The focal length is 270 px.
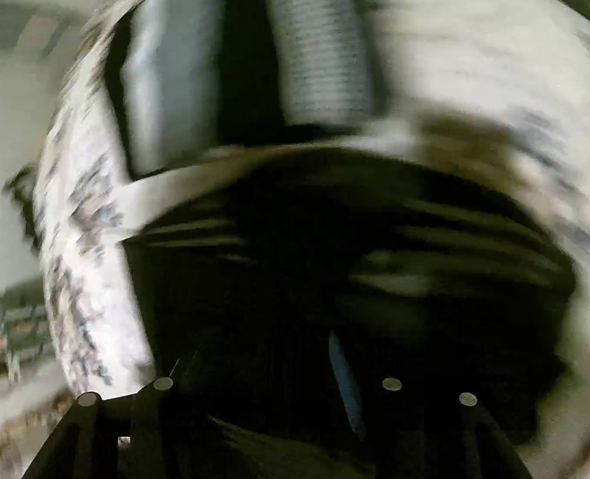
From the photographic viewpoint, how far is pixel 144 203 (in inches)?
11.52

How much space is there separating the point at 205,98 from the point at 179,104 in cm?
3.0

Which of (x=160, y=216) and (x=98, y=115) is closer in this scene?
(x=160, y=216)

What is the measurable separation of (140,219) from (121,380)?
296 mm

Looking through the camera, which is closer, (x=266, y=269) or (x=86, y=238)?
(x=266, y=269)

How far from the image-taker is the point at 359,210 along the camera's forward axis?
0.18 meters

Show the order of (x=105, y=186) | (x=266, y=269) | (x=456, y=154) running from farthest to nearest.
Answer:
1. (x=105, y=186)
2. (x=266, y=269)
3. (x=456, y=154)

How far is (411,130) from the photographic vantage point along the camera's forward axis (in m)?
0.17

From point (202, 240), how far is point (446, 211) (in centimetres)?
20.5

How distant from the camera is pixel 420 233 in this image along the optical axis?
170mm

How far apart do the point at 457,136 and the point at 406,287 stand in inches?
4.75

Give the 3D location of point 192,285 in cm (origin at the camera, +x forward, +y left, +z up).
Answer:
(23.5, 9.7, -4.3)

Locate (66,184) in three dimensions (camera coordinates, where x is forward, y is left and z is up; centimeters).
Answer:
(44.2, 52.8, 14.7)

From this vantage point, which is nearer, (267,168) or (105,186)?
(267,168)

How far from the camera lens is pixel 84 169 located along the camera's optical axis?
392 mm

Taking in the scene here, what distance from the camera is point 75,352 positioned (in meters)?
0.45

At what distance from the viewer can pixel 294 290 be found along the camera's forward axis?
8.13 inches

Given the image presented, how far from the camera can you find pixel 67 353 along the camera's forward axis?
48.1cm

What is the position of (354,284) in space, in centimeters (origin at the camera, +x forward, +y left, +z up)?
(18.9, -4.3, -3.2)

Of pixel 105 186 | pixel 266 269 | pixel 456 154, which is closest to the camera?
pixel 456 154

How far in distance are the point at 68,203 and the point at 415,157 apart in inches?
25.46

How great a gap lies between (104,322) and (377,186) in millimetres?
464

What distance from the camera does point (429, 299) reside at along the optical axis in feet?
0.56
